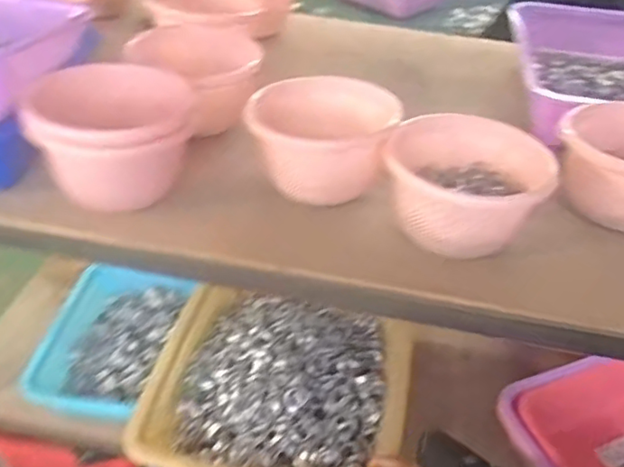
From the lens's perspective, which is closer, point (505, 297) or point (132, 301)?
point (505, 297)

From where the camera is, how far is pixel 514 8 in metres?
0.928

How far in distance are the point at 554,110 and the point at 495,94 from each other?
0.144m

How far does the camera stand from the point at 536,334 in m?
0.520

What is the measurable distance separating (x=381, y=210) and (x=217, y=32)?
299mm

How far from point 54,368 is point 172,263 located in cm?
39.9

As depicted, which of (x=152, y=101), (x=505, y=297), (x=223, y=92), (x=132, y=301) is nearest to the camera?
(x=505, y=297)

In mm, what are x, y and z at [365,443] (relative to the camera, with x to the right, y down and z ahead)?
(68, 269, 767)

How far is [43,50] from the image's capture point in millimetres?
659

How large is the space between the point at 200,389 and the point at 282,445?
0.137 m

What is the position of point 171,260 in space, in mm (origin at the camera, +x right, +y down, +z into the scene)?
(-126, 25, 534)

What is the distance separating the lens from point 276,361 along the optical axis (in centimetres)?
79.9

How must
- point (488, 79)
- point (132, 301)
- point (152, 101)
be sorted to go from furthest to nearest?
point (132, 301) → point (488, 79) → point (152, 101)

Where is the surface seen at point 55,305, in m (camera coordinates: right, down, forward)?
(-0.426, 0.119, 0.993)

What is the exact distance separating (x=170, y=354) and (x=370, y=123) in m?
0.392

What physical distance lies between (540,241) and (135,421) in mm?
494

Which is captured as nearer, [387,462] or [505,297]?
[505,297]

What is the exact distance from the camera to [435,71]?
871 millimetres

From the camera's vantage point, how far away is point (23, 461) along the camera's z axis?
88.0cm

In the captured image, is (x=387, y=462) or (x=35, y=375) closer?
(x=387, y=462)

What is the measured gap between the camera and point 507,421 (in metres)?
0.773

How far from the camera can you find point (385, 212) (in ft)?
1.945

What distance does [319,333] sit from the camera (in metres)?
0.857
